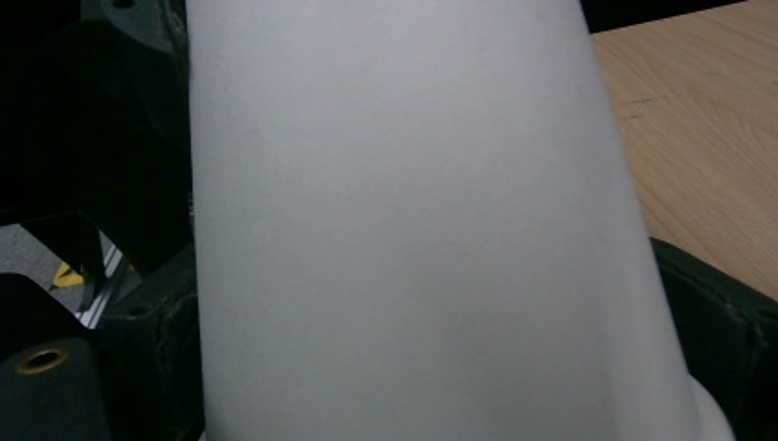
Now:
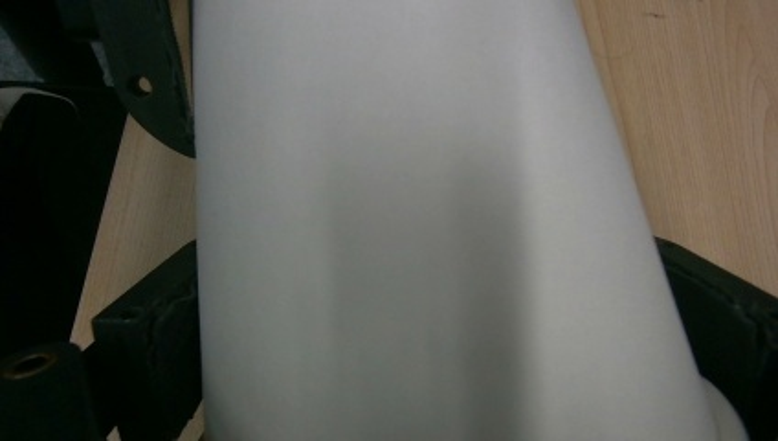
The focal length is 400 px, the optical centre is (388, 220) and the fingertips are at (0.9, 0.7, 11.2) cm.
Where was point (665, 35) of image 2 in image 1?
[649, 126]
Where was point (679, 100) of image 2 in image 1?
[691, 162]
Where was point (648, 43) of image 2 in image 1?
[639, 134]
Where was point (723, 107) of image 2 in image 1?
[736, 155]
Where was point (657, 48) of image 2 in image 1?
[649, 135]
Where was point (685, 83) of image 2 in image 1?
[688, 150]
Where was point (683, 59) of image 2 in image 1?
[676, 135]
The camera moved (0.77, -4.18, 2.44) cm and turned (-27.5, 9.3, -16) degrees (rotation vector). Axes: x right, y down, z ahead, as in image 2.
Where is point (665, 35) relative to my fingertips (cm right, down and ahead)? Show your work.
In image 1: (649, 126)
Lens distortion: small
With the camera's turn undone = (649, 126) rotated by (27.5, -9.3, 16) degrees = (651, -10)
Parallax in y = -10 - 35 = -45 px
Pixels from centre = -10 - 220 = -230 px
Depth = (focal length × move down - pixels from centre × move ahead) / parallax = (400 × (-4.18) - (-230) × 2.44) / (-45) = (-1672 - (-561.2)) / (-45) = -1110.8 / (-45) = 24.7 cm
Right of the camera ≈ 17.3 cm
Down from the camera ≈ -11.5 cm
From the fingertips = (right, down, depth) - fingertips = (17.3, -11.5, 24.7) - (0.9, 0.7, 11.2) = (16.4, -12.2, 13.5) cm
Between the fingers? no
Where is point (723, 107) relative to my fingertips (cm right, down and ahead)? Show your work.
In image 1: (736, 155)
Lens distortion: small
With the camera's turn undone = (736, 155) rotated by (27.5, -9.3, 16) degrees = (704, 52)
Parallax in y = 52 - 107 = -55 px
Pixels from centre = 52 - 220 = -168 px
Depth = (focal length × move down - pixels from centre × move ahead) / parallax = (400 × (-4.18) - (-168) × 2.44) / (-55) = (-1672 - (-409.92)) / (-55) = -1262.08 / (-55) = 22.9 cm
Right of the camera ≈ 19.4 cm
Down from the camera ≈ -6.5 cm
From the fingertips = (right, down, depth) - fingertips = (19.4, -6.5, 22.9) - (0.9, 0.7, 11.2) = (18.5, -7.2, 11.7) cm
Between the fingers? no
